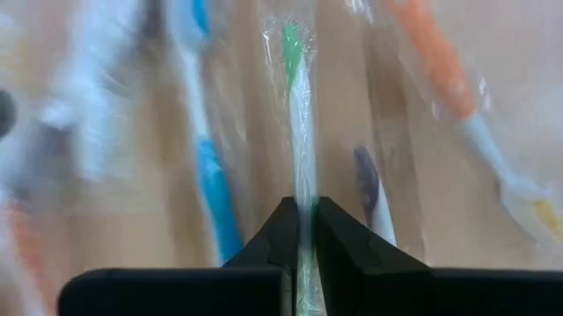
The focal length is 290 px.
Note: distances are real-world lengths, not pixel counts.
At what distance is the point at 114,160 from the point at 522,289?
0.131 meters

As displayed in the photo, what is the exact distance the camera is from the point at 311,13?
0.379 feet

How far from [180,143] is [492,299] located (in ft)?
0.358

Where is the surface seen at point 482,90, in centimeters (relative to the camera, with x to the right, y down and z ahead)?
(8.2, -2.9, 11.7)

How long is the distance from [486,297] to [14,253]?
157mm

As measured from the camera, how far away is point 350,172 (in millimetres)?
118

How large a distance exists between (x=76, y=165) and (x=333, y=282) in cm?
11.3

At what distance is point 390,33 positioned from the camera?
0.116 m

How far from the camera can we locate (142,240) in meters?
0.120

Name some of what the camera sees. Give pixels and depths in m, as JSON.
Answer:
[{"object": "green-and-white toothbrush", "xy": [302, 132], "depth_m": 0.118}, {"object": "blue toothbrush", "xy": [211, 175], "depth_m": 0.113}]

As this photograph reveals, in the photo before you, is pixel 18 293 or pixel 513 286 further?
pixel 18 293

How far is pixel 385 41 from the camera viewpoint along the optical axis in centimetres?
11.6

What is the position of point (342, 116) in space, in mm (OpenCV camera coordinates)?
(24, -18, 118)

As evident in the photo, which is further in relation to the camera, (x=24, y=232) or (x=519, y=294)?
(x=24, y=232)

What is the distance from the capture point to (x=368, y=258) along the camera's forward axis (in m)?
0.062

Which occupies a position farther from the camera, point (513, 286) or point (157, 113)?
point (157, 113)

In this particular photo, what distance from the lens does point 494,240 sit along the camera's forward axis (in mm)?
119

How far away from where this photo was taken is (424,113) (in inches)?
4.58
